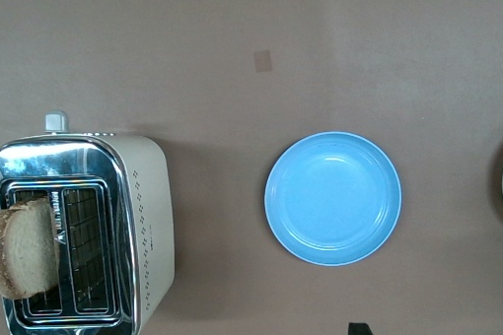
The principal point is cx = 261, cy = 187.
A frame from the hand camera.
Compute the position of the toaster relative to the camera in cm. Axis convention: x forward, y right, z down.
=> [39.7, -16.4, -0.7]
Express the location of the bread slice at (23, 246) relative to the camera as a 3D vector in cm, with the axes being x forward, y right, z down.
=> [38.4, -24.2, 6.0]
